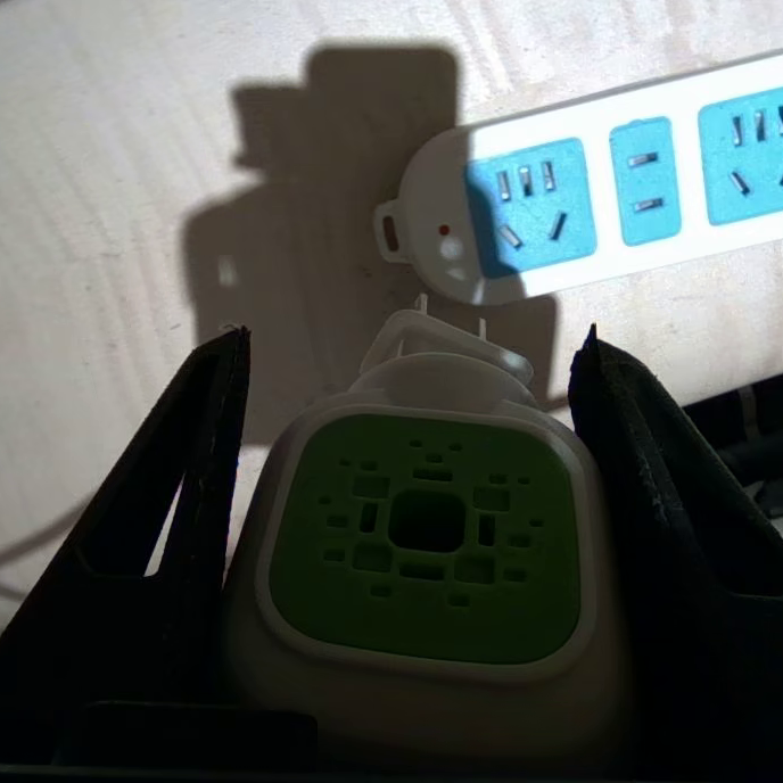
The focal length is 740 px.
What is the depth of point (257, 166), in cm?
24.5
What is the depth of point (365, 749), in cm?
7.0
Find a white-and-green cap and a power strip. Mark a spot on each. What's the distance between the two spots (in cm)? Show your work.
White-and-green cap: pixel (428, 533), depth ~ 8.7 cm
Power strip: pixel (709, 157), depth ~ 21.2 cm
Gap in the image plane ~ 12.6 cm
Depth gap = 21.2 - 8.7 = 12.5 cm
Straight-line distance = sqrt(gap in the image plane**2 + depth gap**2) = sqrt(12.6**2 + 12.5**2) = 17.7 cm
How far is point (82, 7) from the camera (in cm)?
23.0
